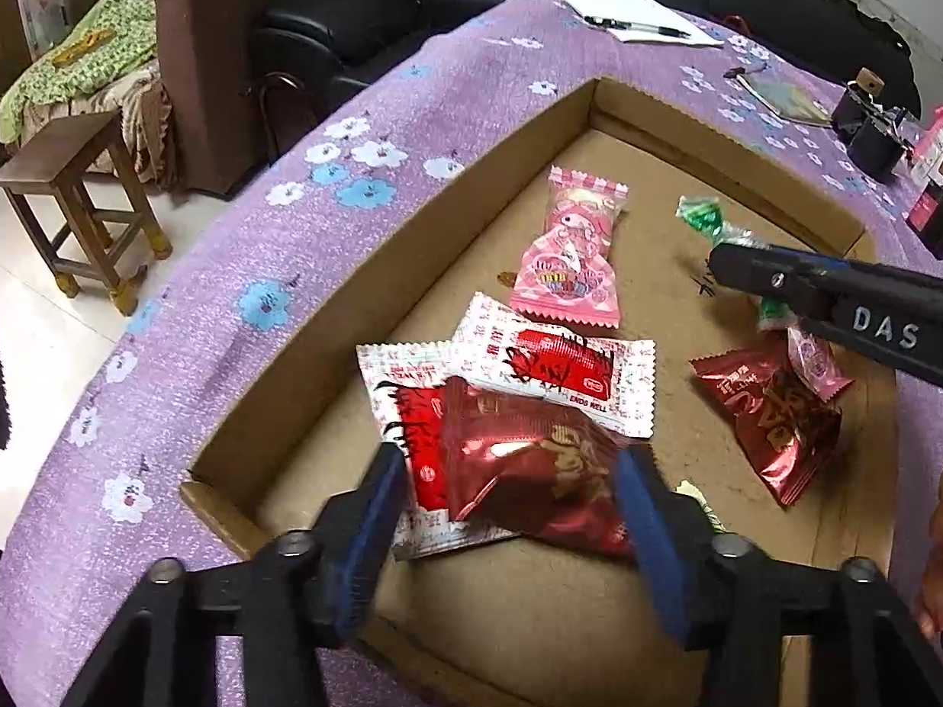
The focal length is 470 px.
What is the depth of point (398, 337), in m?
0.174
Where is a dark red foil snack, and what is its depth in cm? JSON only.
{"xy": [529, 465], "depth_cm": 12.3}
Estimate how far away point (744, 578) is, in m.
0.063
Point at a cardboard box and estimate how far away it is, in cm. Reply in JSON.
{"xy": [533, 634], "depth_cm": 12.0}
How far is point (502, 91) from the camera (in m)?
0.294
